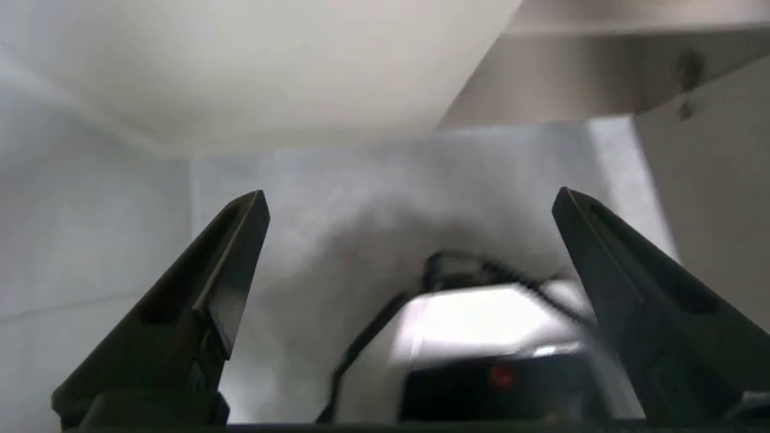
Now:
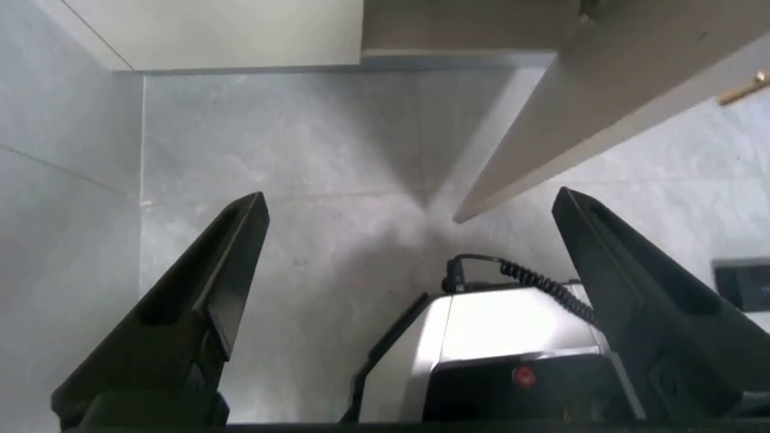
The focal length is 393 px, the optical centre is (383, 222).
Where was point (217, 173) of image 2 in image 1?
[275, 249]
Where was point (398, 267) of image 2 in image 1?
hidden
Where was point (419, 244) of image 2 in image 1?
hidden
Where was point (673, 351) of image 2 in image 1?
on the gripper
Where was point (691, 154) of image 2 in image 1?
hidden
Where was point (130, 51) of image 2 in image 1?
[188, 145]
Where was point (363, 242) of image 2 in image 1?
hidden
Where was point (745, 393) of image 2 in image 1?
on the gripper
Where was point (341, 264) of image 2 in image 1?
hidden
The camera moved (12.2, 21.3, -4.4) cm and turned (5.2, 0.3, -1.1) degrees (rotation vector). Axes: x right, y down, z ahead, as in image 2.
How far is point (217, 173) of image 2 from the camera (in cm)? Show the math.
In image 1: (275, 249)
Lens distortion: small
Corrected for the turn = (275, 249) rotated by (-5.2, -0.3, 1.1) degrees = (271, 283)
Parallax in y = 283 − 173 = 110 px
Pixels from centre = 283 − 222 = 61 px
Depth = (focal length × move down − pixels from centre × move ahead) / parallax = (393 × 21.3 − 61 × (-4.4)) / 110 = (8370.9 − (-268.4)) / 110 = 8639.3 / 110 = 78.5 cm
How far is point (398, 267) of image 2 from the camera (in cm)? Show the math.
In image 1: hidden, so can't triangulate
Depth ≈ 78.9 cm
